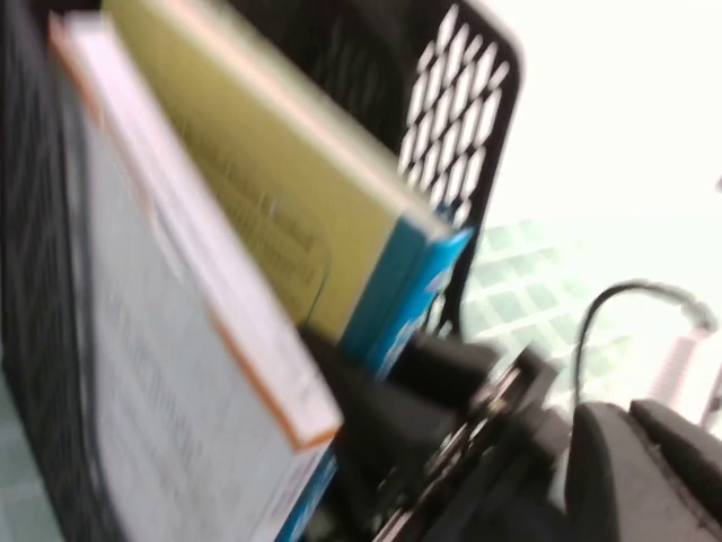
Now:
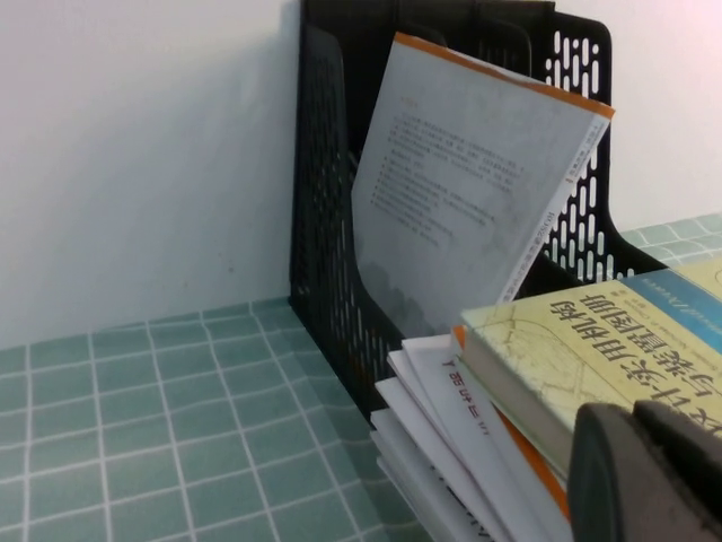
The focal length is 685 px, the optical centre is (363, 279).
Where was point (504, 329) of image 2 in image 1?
out of view
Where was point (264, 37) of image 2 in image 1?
out of view
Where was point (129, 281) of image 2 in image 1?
out of view
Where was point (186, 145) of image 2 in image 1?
out of view
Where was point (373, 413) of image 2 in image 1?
out of view
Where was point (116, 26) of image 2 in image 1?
out of view
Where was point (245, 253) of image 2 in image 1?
out of view
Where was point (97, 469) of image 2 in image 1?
out of view
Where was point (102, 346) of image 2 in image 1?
out of view
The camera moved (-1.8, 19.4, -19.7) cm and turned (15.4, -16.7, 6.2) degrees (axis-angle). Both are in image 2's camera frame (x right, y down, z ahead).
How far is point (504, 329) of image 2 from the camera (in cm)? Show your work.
Same point in image 1: out of view, so can't triangulate
Estimated depth ≈ 38.6 cm
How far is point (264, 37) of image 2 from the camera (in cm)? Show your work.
Same point in image 1: out of view, so can't triangulate
Estimated depth ≈ 55.9 cm
